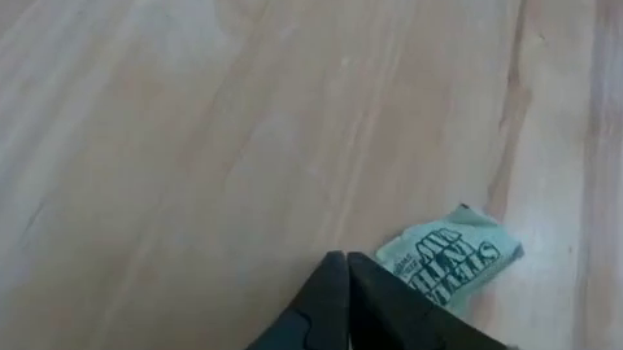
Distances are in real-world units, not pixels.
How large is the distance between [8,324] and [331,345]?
2.54 inches

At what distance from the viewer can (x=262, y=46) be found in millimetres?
121

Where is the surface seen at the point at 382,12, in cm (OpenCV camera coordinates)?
(2.4, -5.5, 14.3)

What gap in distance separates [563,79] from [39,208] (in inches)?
7.44

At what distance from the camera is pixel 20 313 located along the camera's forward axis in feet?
0.262

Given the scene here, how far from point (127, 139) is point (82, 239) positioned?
2.5 cm

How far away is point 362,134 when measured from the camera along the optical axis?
125mm

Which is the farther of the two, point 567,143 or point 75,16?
point 567,143

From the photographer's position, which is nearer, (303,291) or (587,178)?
(303,291)

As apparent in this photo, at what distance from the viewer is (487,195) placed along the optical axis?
0.452 feet

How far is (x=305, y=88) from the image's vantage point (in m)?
0.122

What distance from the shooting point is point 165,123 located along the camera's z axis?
0.337ft

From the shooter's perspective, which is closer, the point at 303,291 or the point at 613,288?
the point at 303,291

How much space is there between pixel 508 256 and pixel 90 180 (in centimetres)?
11.5

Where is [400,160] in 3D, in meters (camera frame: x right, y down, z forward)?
(0.027, -0.004, 0.128)

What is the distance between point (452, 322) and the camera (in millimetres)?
67

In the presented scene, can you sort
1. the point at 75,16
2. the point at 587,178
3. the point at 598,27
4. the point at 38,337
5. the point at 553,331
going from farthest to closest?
1. the point at 598,27
2. the point at 587,178
3. the point at 553,331
4. the point at 75,16
5. the point at 38,337

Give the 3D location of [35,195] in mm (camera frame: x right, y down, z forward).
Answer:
(-58, 4, 87)

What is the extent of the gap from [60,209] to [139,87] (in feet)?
0.113

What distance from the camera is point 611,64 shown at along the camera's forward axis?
0.195m

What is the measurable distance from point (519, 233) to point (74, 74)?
0.138 m

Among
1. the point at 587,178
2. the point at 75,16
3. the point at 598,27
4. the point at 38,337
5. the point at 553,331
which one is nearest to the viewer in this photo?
the point at 38,337

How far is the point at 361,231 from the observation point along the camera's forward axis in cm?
11.5
